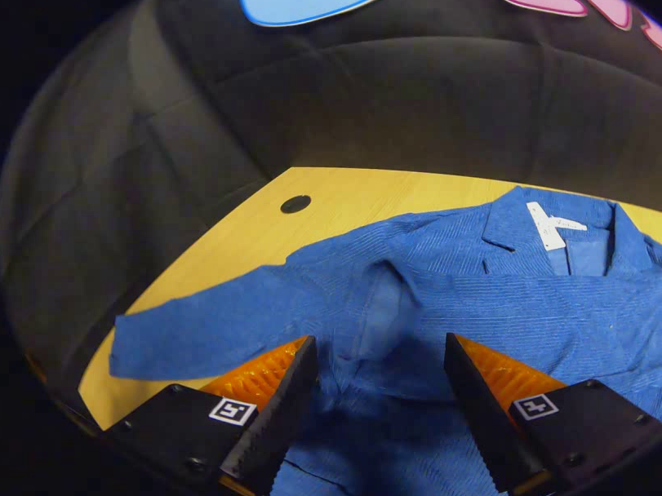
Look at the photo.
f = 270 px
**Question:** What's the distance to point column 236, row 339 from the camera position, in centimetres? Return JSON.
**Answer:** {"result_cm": 23.2}

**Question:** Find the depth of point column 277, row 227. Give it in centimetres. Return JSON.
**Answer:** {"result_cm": 39.0}

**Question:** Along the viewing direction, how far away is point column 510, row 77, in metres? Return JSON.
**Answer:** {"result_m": 0.198}

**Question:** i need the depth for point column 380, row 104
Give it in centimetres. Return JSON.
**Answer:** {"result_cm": 33.8}

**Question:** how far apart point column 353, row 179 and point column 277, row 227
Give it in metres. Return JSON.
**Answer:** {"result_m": 0.168}

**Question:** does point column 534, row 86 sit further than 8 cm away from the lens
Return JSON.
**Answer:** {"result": true}

